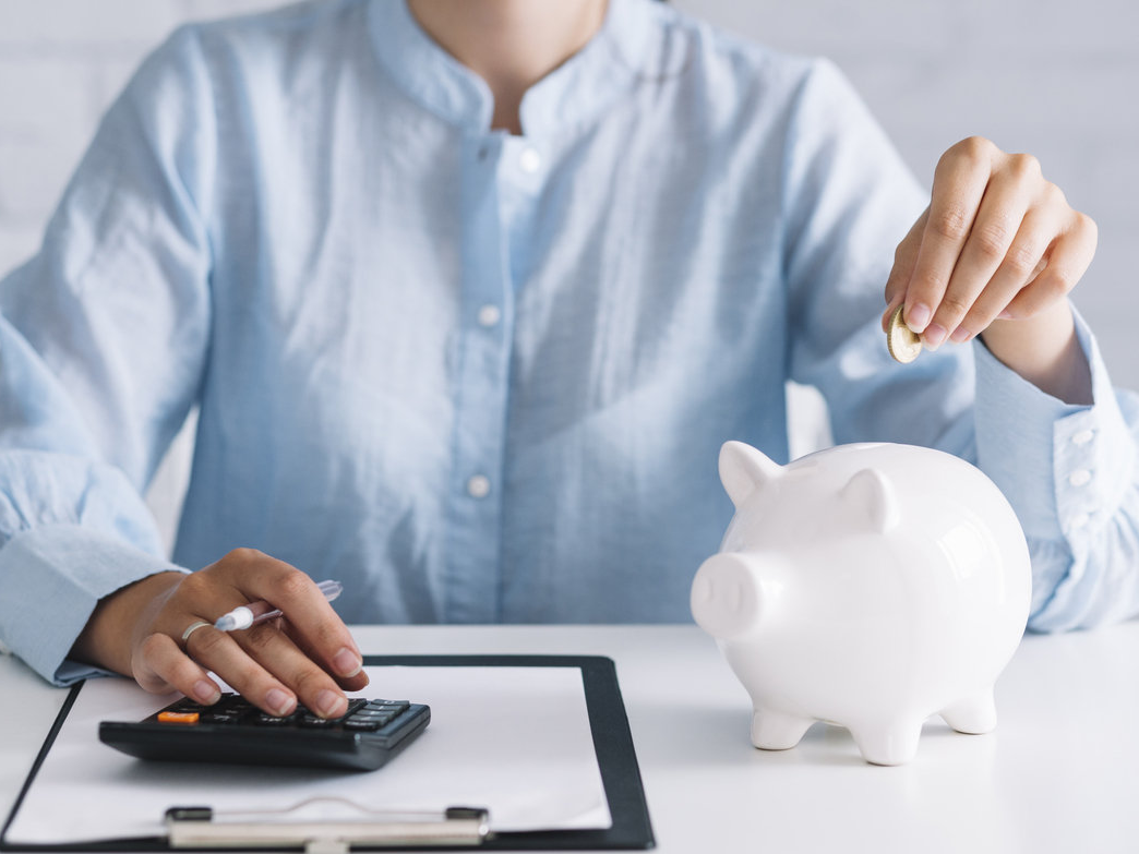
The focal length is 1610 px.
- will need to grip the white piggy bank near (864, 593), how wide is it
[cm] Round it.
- About 12 cm
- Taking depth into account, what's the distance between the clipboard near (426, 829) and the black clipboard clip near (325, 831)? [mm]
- About 34 mm
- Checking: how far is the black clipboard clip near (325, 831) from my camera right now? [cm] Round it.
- About 55 cm
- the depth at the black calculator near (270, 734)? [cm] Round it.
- About 59 cm
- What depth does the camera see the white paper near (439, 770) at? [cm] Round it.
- About 60 cm
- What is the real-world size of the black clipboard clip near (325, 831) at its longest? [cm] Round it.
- About 11 cm
